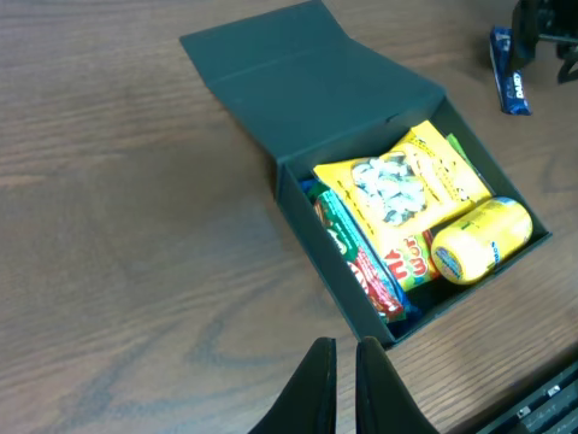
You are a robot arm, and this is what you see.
Measured at the fingertips, my distance to the small yellow packet at (406, 188) is 31.4 cm.
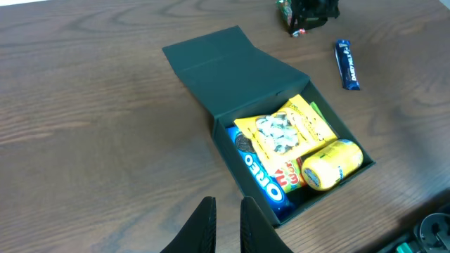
Measured at the fingertips, my distance to the small yellow packet at (288, 133) is 32.7 cm.
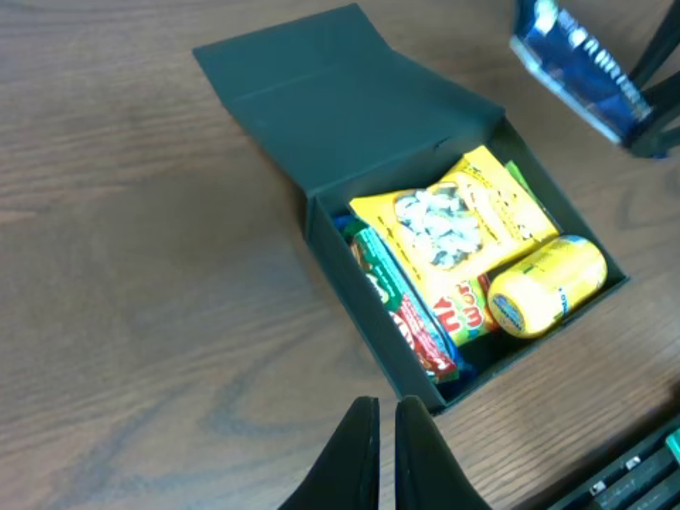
Measured at the fingertips, my distance to the small yellow packet at (455, 227) is 31.2 cm.
